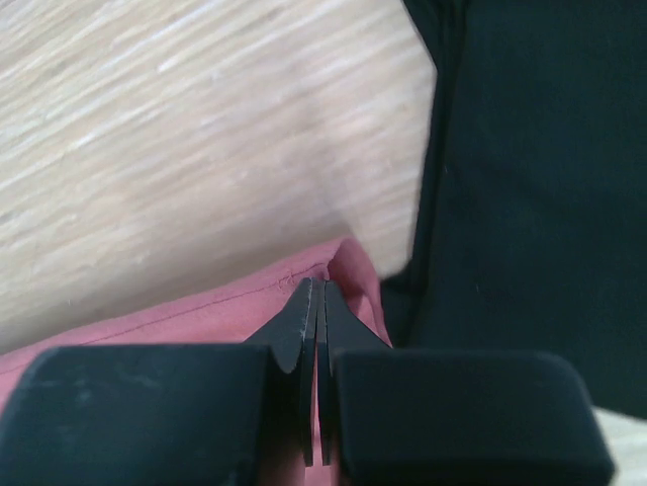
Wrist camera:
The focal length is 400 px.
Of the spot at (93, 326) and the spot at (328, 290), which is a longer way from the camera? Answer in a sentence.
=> Looking at the spot at (93, 326) and the spot at (328, 290), the one further back is the spot at (93, 326).
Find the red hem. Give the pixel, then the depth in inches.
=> (253, 300), 8.6 in
